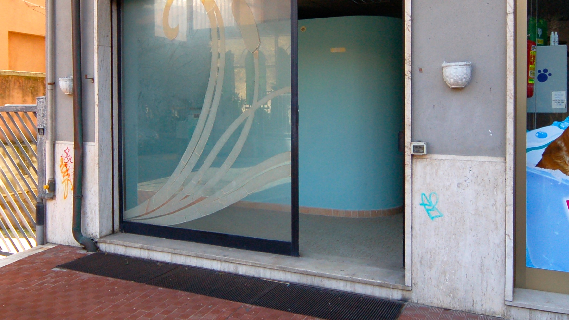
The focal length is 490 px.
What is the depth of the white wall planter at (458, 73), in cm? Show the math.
Opposite edges: (442, 74), (471, 74)
Physical size ≈ 20.1 cm
Size in pixels = 471 - 442 = 29 px
Depth = focal length × physical size / size in pixels = 490 × 20.1 / 29 = 339.6 cm
